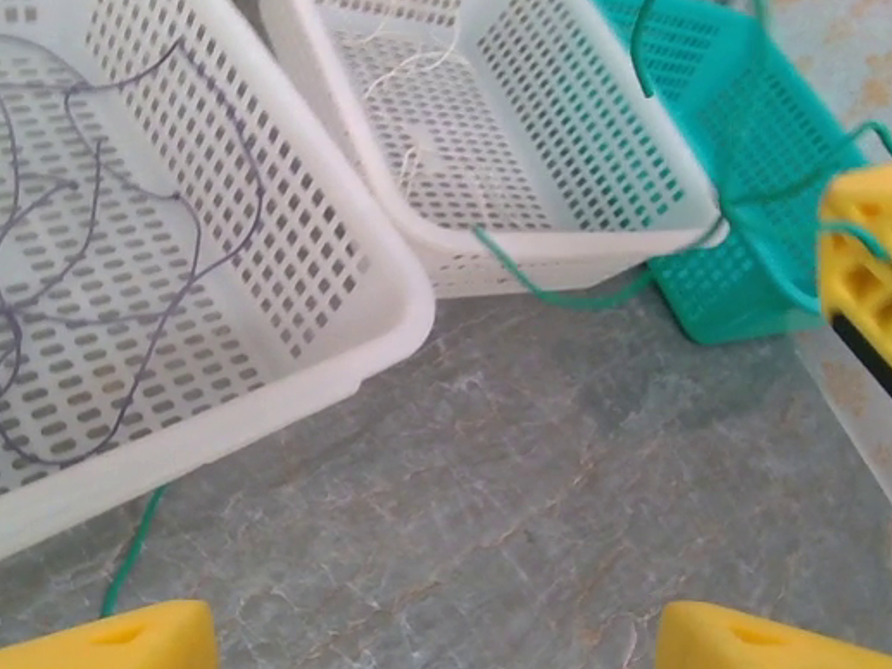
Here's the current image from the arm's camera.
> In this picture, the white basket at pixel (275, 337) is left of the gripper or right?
Confirmed: left.
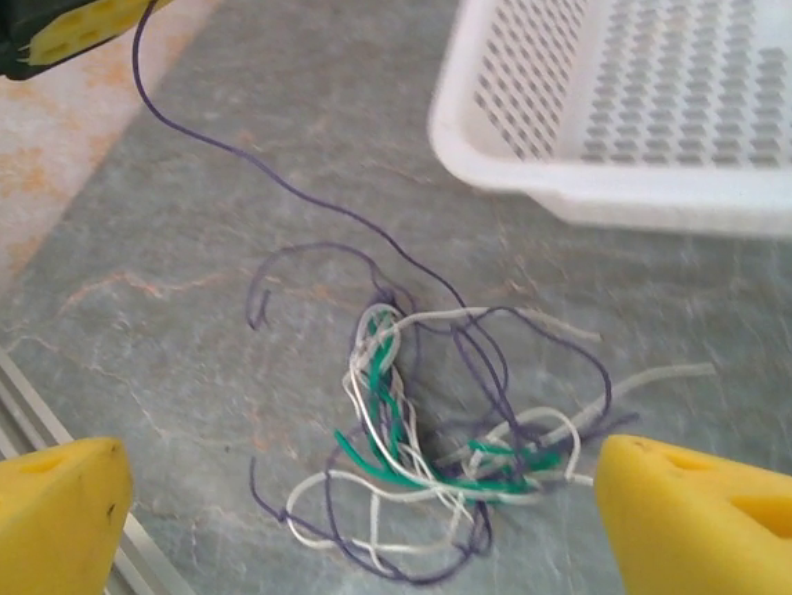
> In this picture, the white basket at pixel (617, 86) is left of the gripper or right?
Confirmed: right.
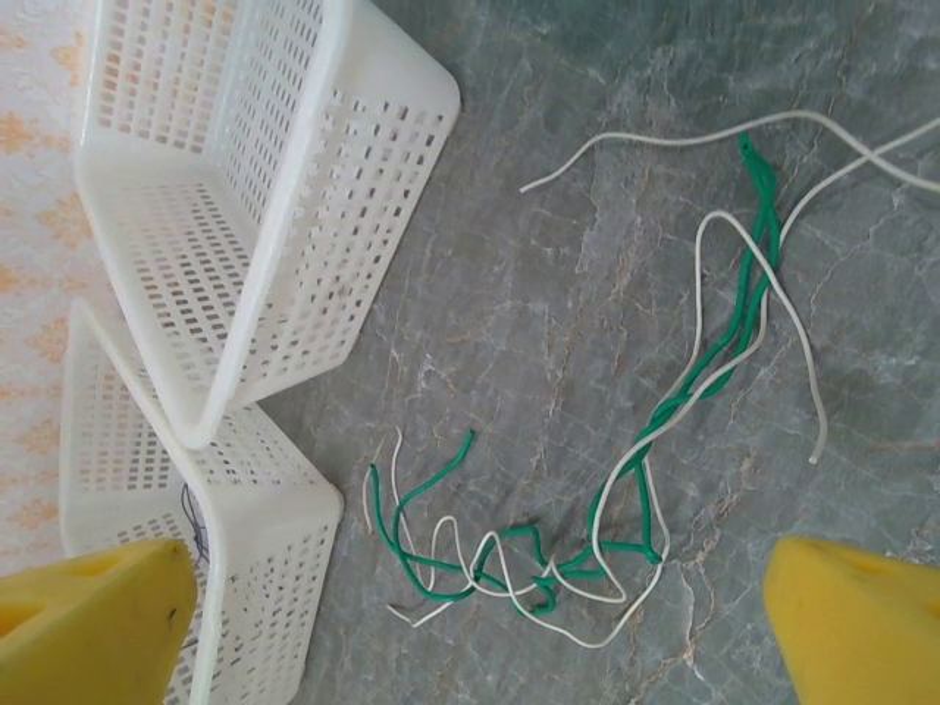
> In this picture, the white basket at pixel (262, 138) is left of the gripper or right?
Confirmed: left.
